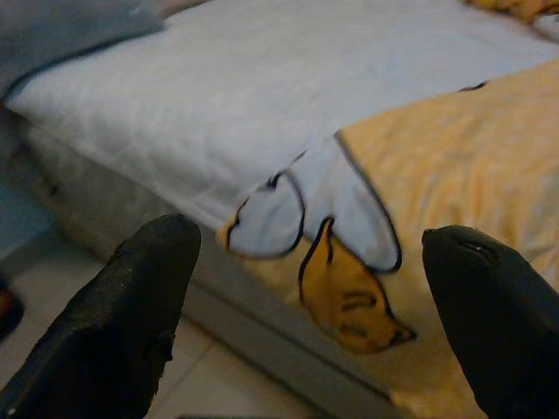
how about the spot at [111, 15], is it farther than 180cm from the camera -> No
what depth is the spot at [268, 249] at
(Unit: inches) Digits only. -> 15.6
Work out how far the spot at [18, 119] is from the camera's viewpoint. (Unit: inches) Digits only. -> 33.1
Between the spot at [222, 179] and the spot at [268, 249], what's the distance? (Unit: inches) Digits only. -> 4.7
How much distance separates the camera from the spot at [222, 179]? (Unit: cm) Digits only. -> 45.7
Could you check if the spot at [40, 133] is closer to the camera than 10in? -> No
